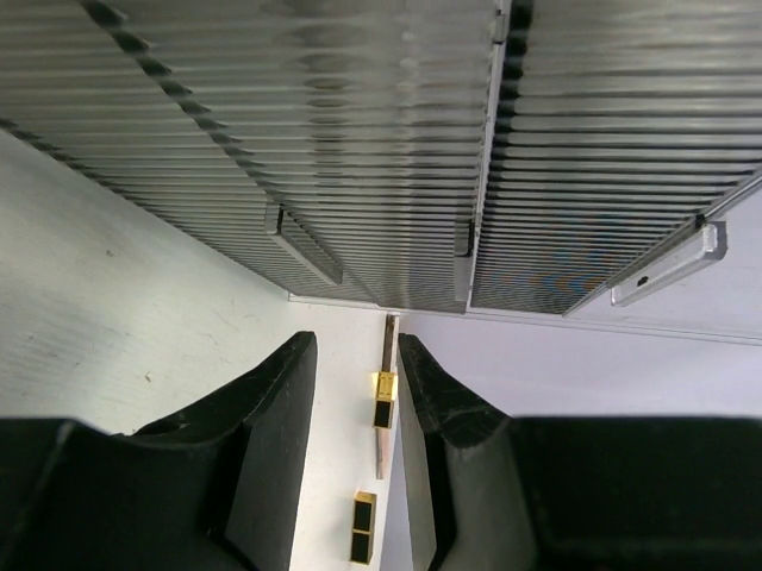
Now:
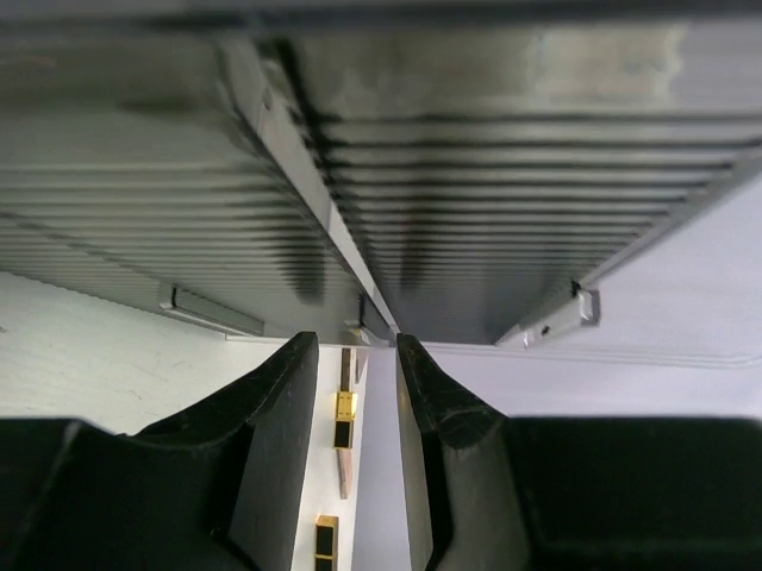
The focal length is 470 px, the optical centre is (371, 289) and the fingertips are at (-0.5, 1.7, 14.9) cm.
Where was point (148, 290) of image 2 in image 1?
[245, 223]
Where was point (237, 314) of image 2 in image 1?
[325, 256]
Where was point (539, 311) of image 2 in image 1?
[641, 259]
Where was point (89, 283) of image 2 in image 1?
[190, 211]
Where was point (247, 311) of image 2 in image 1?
[333, 254]
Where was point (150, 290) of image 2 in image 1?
[248, 223]
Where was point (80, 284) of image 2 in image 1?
[179, 213]
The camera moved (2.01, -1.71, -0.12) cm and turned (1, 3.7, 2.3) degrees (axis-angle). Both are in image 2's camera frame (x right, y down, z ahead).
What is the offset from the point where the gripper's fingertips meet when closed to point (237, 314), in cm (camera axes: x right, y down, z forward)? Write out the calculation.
In image 1: (325, 256)
Lens distortion: small
With the camera's turn undone = (325, 256) rotated by (-1, -3.7, -2.3) degrees = (293, 266)
Disparity in x = 293 - 237 = 56 px
Pixels from centre = 293 - 371 = -78 px
Depth = (focal length × move right - pixels from centre × move ahead) / disparity = (470 × 2.01 - (-78) × (-0.12)) / 56 = (944.7 - 9.36) / 56 = 935.34 / 56 = 16.7 cm
Right of the camera = (x - centre x) × depth / focal length = (237 - 371) × 16.7 / 470 = -4.8 cm
Down from the camera = (y - centre y) × depth / focal length = (314 - 289) × 16.7 / 470 = 0.9 cm
Offset = (right, down, depth) - fingertips = (-4.8, 0.9, 16.7) - (-0.5, 1.7, 14.9) = (-4.3, -0.8, 1.8) cm
Between the fingers? no
